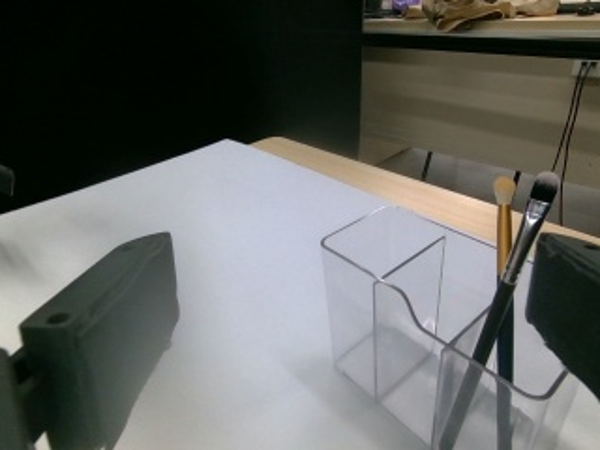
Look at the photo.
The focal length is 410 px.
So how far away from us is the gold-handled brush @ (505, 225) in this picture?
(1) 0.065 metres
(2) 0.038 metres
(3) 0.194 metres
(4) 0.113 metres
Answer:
3
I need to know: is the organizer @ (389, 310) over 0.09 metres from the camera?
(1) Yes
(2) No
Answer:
1
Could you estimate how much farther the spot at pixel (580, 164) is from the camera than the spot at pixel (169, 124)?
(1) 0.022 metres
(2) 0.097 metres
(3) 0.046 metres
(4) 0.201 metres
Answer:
4
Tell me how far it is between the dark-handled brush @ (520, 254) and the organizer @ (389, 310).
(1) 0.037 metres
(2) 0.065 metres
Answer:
2
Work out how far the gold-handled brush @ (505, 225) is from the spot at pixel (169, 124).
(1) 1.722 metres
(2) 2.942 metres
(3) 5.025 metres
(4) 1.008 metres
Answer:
4
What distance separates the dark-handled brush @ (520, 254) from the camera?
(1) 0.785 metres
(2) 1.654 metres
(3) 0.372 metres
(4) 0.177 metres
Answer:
4
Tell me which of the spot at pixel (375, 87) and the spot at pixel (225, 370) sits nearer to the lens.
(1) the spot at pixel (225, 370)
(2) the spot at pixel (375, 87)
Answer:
1
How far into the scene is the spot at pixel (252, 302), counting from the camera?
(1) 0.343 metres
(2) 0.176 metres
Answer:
1
